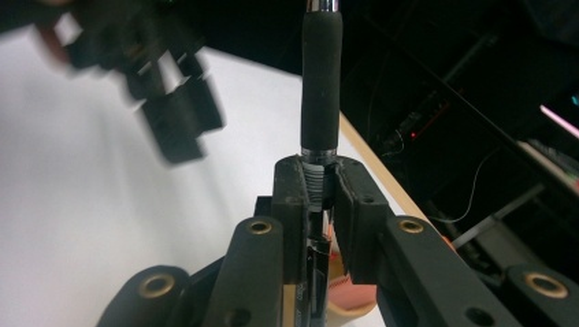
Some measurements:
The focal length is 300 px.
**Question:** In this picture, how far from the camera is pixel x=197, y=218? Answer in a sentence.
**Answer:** That's 24 cm.

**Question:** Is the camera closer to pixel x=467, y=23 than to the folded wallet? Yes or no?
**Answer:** I can't spot any folded wallet.

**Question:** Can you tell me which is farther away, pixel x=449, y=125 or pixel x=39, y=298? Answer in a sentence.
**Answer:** Pixel x=449, y=125, it's more distant.

